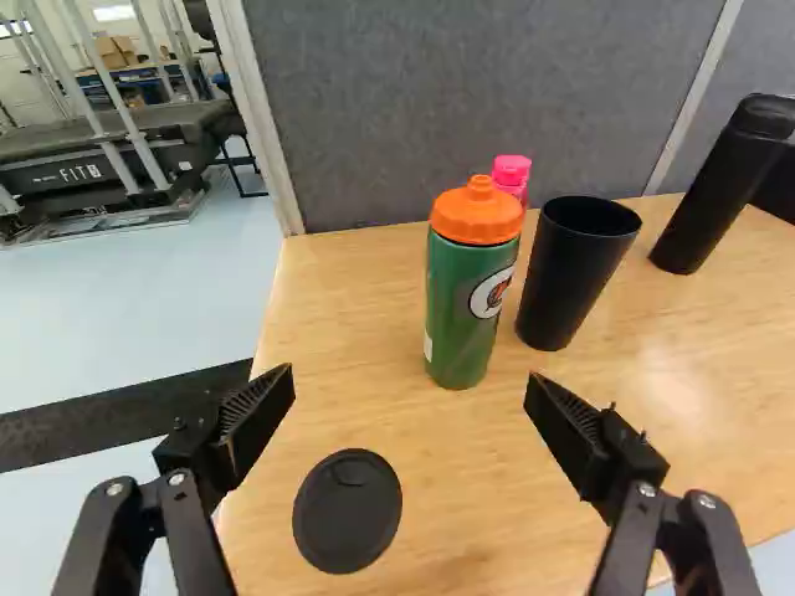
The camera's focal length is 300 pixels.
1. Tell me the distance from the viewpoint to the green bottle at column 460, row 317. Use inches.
10.1
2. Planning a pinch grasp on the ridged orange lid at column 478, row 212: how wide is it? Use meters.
0.066
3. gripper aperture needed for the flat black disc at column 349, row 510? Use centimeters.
9.4
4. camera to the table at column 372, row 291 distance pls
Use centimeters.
46.8
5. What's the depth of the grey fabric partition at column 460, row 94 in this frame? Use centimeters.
52.0
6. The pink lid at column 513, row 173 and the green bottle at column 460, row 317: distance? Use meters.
0.241
